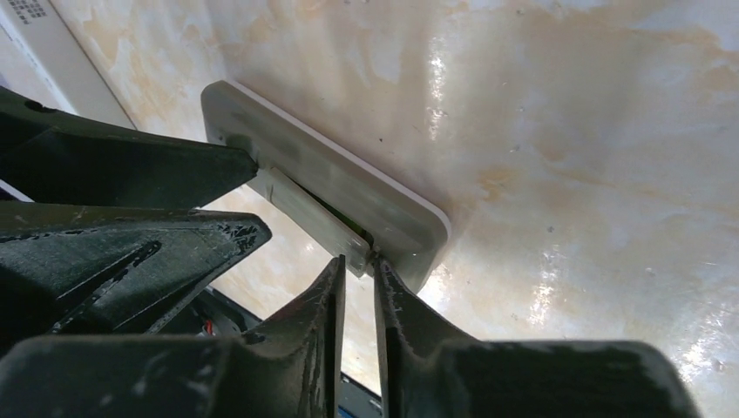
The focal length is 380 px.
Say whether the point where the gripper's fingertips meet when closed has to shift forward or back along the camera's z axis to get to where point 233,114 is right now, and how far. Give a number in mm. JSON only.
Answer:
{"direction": "forward", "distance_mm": 19}

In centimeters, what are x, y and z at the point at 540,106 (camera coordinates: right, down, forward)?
(4.8, -2.9, 10.5)

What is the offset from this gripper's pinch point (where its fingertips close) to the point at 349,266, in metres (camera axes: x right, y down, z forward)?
(-0.004, 0.002, 0.006)

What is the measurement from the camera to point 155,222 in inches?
4.52

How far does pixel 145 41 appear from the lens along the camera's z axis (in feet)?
0.694

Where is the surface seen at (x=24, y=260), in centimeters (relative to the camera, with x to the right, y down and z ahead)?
(-9.5, 1.4, 10.3)

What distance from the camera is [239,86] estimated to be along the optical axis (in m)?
0.178

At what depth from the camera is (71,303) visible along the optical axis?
11.7 cm

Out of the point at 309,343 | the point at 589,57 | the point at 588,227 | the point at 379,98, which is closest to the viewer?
the point at 309,343

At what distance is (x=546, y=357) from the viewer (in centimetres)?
3.3

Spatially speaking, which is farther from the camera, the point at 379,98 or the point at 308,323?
the point at 379,98

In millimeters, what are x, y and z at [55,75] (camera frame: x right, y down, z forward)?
(-214, -93, 253)

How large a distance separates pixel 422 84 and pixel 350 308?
154 millimetres

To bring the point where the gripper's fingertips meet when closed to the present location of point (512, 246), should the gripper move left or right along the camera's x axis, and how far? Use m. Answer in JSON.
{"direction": "right", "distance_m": 0.056}

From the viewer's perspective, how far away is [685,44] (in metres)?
0.080

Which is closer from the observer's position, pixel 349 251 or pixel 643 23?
pixel 643 23

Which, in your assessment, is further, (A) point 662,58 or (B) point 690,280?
(B) point 690,280

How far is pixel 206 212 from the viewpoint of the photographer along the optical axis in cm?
12.5

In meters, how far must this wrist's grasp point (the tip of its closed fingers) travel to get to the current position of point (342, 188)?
0.030

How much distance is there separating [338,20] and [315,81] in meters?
0.028

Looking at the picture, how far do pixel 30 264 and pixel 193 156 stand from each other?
6.7 centimetres

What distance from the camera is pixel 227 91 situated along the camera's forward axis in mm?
171

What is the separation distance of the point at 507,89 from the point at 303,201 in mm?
90

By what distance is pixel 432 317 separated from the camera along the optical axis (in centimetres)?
8.8

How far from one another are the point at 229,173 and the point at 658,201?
15.5 cm

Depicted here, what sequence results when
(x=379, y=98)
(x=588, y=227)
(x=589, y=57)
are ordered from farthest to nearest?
(x=379, y=98) → (x=588, y=227) → (x=589, y=57)

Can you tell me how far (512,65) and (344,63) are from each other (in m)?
0.061
